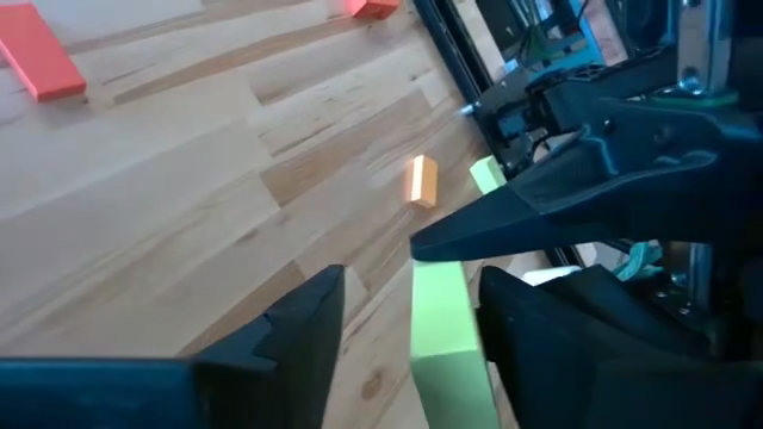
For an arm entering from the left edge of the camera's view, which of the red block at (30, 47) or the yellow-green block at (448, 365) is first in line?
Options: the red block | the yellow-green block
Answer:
the red block
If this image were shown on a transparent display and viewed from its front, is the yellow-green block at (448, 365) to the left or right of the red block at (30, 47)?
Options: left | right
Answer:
right
